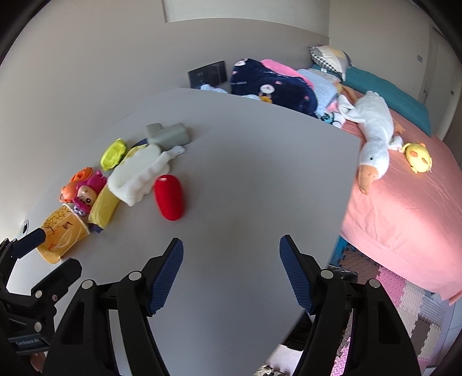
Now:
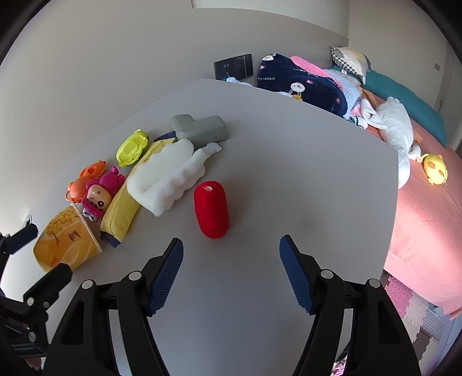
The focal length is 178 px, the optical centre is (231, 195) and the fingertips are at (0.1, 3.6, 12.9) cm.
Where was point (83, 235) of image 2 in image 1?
[74, 223]
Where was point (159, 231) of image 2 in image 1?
[134, 219]
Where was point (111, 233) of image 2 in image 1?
[96, 223]
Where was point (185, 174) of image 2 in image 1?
[150, 172]
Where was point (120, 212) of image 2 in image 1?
[103, 205]
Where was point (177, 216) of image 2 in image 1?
[146, 206]
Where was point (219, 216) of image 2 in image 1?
[172, 201]
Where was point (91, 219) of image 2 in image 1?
[80, 214]
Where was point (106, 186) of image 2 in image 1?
[93, 186]
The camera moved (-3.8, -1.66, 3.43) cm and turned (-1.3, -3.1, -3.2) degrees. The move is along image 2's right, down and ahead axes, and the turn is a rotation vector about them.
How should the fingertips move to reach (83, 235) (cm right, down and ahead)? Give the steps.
Match in image 1: (74, 223)
Lens distortion: too large to triangulate
Estimated depth ≈ 13.6 cm
Right of the camera ≈ -15.8 cm
Down from the camera ≈ 4.2 cm
Offset = (right, down, depth) - fingertips = (-15.8, 4.2, 13.6) - (0.1, 3.6, 12.9) = (-15.9, 0.6, 0.7) cm
Between the fingers? no
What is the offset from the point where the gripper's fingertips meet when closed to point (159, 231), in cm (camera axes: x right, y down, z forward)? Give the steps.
Match in image 1: (134, 219)
Lens distortion: large, but it has little effect on this depth
Without the rotation = (134, 219) rotated by (1.3, 3.1, 3.2) degrees = (145, 209)
Disparity in y = 209 - 231 = -22 px
Pixels from centre = 209 - 195 = 14 px
Depth = (focal length * move down - pixels from centre * move ahead) / disparity = (178 * (-1.66) - 14 * 3.43) / (-22) = (-295.48 - 48.02) / (-22) = -343.5 / (-22) = 15.6 cm
Right of the camera ≈ -6.8 cm
Down from the camera ≈ 3.4 cm
Offset = (right, down, depth) - fingertips = (-6.8, 3.4, 15.6) - (0.1, 3.6, 12.9) = (-6.9, -0.2, 2.7) cm
Between the fingers? no
